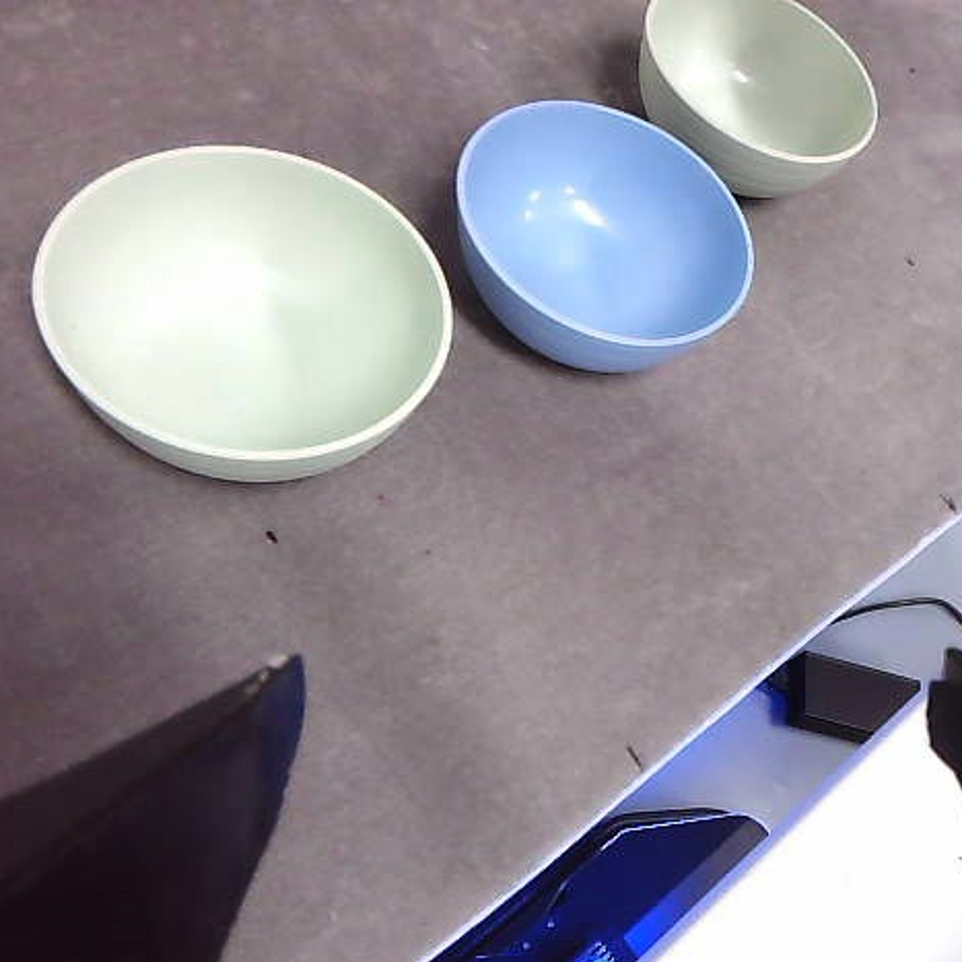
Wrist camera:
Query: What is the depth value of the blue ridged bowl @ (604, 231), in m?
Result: Approx. 0.472 m.
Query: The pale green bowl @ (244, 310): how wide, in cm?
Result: Approx. 13.5 cm.
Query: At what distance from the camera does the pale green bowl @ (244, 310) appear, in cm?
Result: Approx. 38.2 cm.
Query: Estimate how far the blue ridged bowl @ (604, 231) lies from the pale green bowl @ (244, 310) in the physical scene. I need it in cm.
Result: Approx. 18.0 cm.
